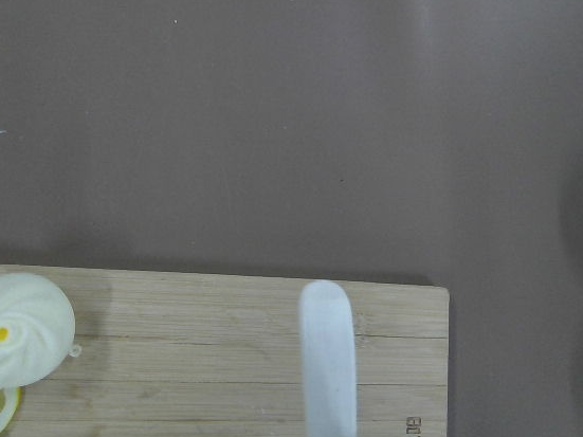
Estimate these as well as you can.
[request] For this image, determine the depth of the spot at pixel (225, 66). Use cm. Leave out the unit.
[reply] 33.4
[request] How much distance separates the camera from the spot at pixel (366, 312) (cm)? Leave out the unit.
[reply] 32.2
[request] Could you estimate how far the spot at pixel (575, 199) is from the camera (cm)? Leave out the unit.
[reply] 37.6
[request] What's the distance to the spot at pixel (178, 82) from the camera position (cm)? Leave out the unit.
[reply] 32.7
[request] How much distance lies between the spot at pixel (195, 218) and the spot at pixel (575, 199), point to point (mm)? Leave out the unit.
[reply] 286
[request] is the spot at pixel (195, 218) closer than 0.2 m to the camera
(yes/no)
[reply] No.
